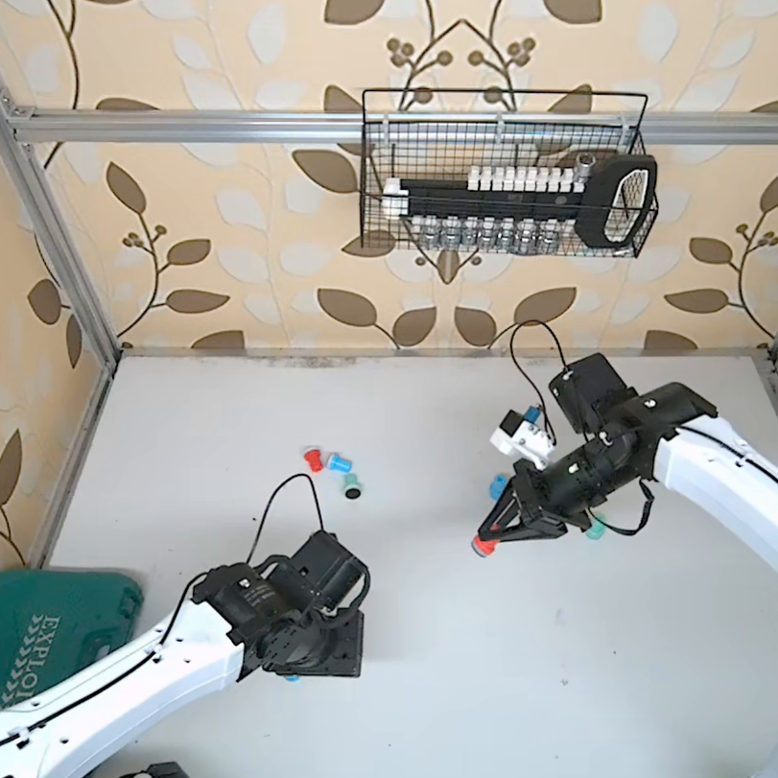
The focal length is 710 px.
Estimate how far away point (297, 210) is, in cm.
103.9
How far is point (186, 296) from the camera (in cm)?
116.5
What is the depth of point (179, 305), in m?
1.19
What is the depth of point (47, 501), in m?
1.09
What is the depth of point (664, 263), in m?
1.12
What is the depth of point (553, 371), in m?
1.23
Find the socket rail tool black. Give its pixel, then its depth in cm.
(605, 199), 84.6 cm
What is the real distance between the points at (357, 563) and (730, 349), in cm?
91.7
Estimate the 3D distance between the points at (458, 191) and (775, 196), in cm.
51.0
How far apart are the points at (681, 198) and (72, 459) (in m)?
1.03
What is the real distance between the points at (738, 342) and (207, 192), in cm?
92.1
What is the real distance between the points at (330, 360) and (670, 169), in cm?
60.1
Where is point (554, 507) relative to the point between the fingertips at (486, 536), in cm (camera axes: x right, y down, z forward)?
6.1, -4.1, -7.1
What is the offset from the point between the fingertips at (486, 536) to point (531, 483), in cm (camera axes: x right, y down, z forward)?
3.7, -6.7, -7.6
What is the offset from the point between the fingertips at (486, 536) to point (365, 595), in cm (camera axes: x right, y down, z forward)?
-13.0, 3.4, -13.1
